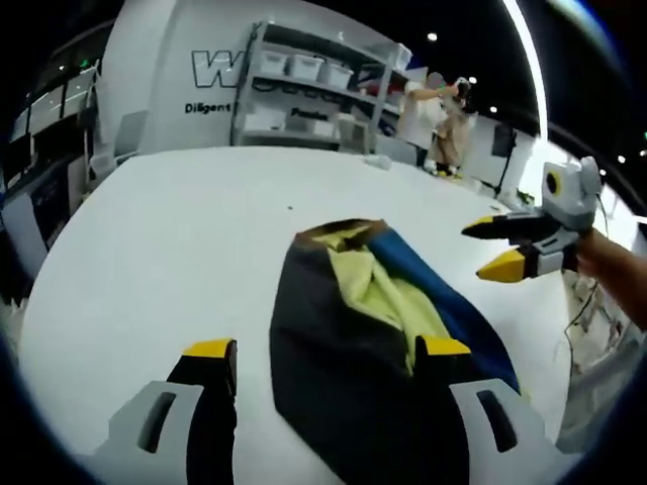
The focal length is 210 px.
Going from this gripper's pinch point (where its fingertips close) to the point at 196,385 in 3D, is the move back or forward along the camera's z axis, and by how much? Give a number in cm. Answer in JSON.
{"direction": "back", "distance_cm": 6.7}

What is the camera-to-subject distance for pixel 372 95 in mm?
2201

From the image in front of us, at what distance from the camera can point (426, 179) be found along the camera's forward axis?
39.81 inches

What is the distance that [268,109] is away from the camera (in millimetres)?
1833

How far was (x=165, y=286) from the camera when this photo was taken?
17.4cm

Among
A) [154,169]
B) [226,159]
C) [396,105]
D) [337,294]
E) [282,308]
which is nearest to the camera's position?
[282,308]

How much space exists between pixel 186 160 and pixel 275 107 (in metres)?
2.083

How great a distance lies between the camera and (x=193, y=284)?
0.621 feet

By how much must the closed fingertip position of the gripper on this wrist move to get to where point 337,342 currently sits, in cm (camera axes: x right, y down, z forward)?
(1.0, 3.1, 3.8)

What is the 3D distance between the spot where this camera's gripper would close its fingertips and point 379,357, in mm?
62

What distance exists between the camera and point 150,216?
26.0cm

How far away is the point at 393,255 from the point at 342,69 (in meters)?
2.254

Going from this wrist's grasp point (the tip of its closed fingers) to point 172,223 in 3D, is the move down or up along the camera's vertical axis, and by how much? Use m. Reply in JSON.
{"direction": "up", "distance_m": 0.078}

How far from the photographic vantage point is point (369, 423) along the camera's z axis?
0.360 feet

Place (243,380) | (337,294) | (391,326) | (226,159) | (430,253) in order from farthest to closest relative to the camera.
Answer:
(226,159) → (430,253) → (337,294) → (391,326) → (243,380)

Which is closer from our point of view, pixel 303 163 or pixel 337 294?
pixel 337 294

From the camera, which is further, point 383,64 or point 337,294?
point 383,64

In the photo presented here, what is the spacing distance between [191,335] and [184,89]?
251.8cm

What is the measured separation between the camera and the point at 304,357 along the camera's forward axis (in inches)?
5.96

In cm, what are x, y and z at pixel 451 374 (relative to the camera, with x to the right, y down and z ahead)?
(5.0, 5.3, 6.4)

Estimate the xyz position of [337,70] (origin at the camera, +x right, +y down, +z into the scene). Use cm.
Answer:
(8.9, -170.3, 163.0)

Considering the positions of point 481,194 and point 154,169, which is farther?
point 481,194

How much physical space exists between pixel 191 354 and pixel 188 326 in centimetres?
9.7

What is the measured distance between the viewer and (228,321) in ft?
0.551

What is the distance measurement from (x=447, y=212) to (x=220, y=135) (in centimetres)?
236.2

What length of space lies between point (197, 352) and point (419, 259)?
0.240m

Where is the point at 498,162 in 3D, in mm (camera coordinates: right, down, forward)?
(3799, -1778, 3410)
